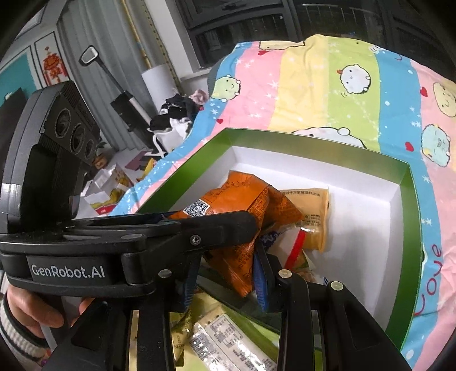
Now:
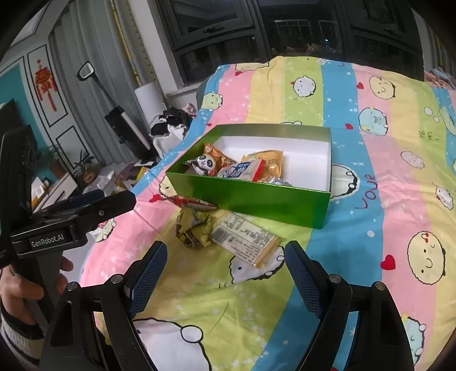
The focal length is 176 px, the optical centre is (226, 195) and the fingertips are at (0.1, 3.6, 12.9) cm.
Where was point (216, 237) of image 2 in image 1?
[196, 346]
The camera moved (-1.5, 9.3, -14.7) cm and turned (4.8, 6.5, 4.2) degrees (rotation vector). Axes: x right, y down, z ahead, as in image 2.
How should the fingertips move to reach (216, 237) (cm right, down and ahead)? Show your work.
In image 1: (196, 346)
Lens distortion: too large to triangulate
Depth by eye ≈ 24.9 cm
Right of the camera = (x − centre x) × depth ÷ focal length = (216 − 226) × 24.9 ÷ 176 = -1.4 cm
Down from the camera = (y − centre y) × depth ÷ focal length = (237 − 195) × 24.9 ÷ 176 = 5.9 cm
From the fingertips = (right, down, depth) − fingertips = (-1.4, 5.9, 24.9) − (0.1, 3.6, 12.9) = (-1.5, 2.3, 12.0) cm
Would closing now pinch that exact spot? no
